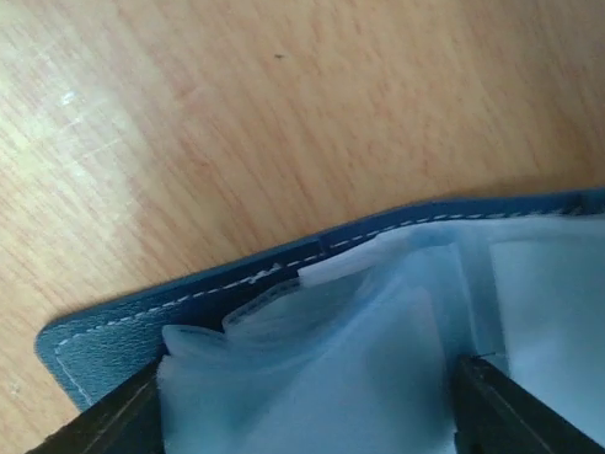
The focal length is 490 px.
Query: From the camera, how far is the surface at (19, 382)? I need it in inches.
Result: About 3.9 inches from the camera.
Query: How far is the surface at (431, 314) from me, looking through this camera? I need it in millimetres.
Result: Maybe 86 millimetres.
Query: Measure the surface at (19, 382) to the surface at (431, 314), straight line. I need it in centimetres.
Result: ~8.3 centimetres
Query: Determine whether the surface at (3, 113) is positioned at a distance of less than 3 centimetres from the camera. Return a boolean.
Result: False
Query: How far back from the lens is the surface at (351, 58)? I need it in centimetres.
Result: About 7.5 centimetres.
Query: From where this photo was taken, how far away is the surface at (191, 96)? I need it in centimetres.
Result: Close to 7.7 centimetres.
